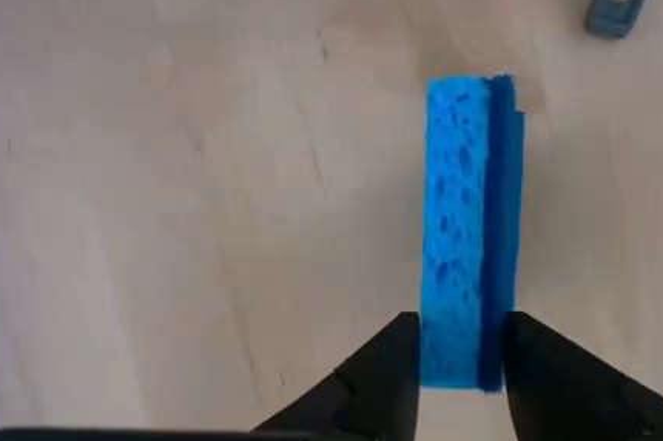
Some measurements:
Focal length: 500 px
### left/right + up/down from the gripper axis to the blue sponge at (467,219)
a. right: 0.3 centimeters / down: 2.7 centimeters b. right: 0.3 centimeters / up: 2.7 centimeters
b

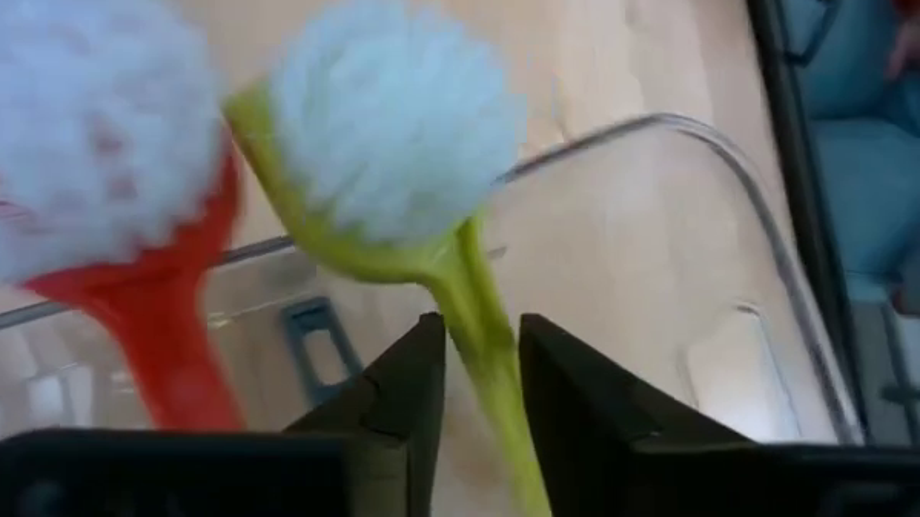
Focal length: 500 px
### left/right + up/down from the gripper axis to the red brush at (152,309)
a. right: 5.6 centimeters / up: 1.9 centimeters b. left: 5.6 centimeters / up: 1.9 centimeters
b

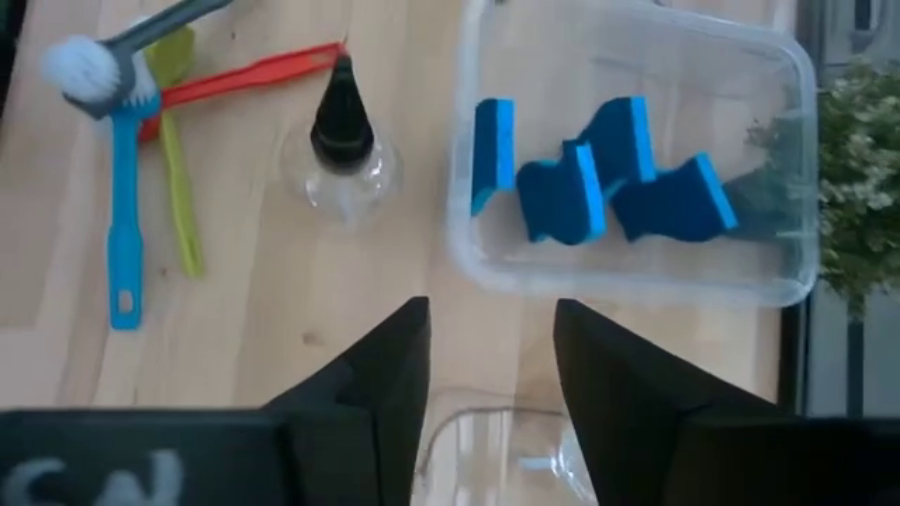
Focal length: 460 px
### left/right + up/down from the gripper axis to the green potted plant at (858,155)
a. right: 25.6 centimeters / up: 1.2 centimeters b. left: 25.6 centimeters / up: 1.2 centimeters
a

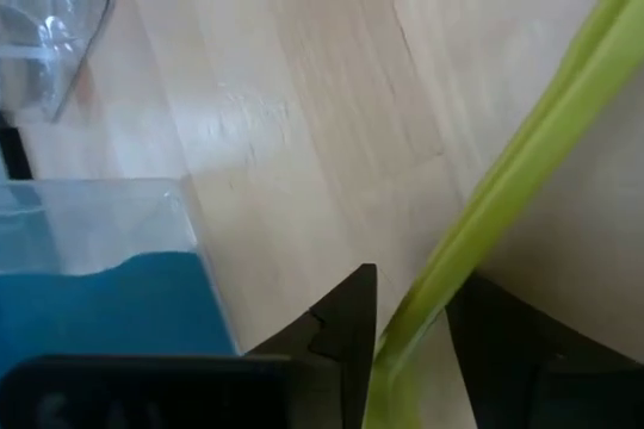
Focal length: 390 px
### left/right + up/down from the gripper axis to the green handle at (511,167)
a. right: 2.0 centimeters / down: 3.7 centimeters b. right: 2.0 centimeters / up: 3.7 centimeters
b

